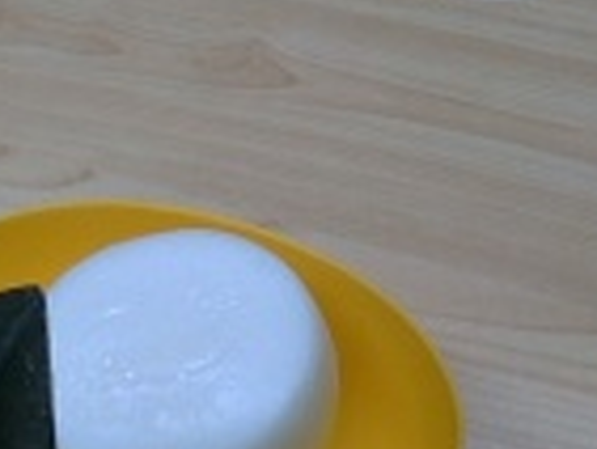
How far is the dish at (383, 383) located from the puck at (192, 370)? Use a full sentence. The estimated distance from the puck at (192, 370) to the dish at (383, 383) is 43 mm.
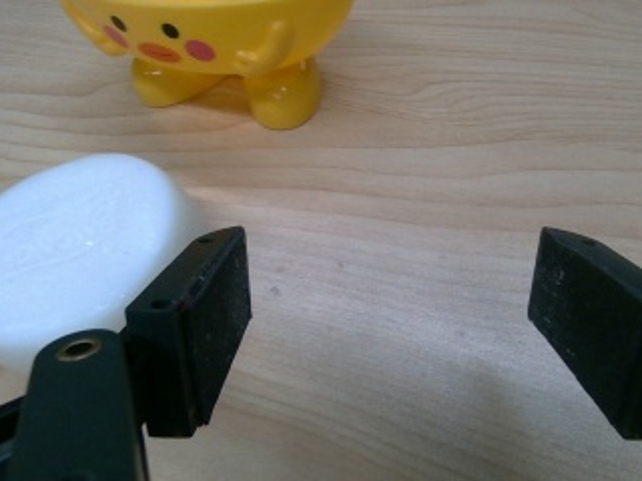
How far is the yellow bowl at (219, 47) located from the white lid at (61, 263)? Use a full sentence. The estimated distance from the white lid at (61, 263) to the yellow bowl at (219, 47) is 85 mm.
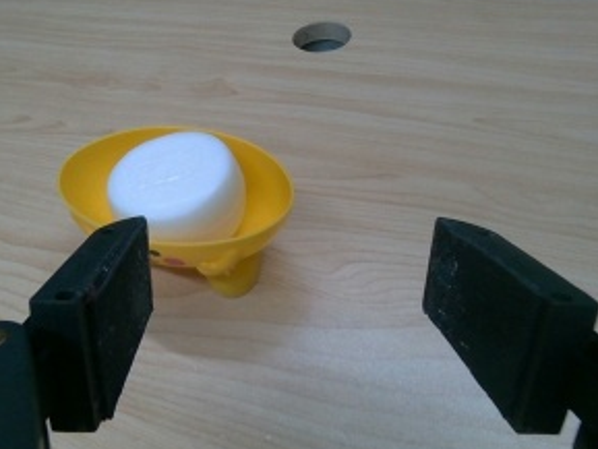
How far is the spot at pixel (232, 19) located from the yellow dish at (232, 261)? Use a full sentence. The estimated distance from the yellow dish at (232, 261) to the spot at pixel (232, 19) is 310 mm.
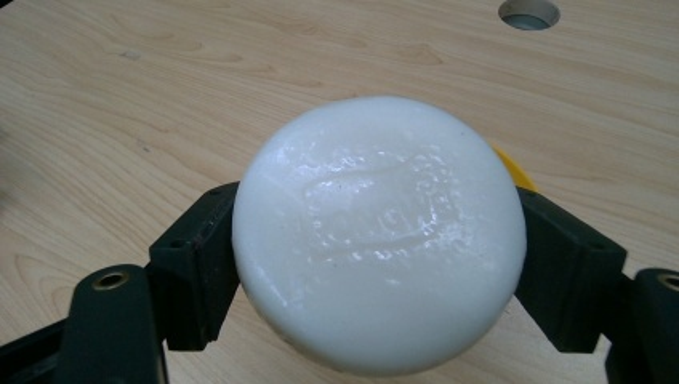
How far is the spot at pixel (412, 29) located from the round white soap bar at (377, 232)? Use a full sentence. The estimated distance from the round white soap bar at (377, 232) to the spot at pixel (412, 29) is 288 mm.
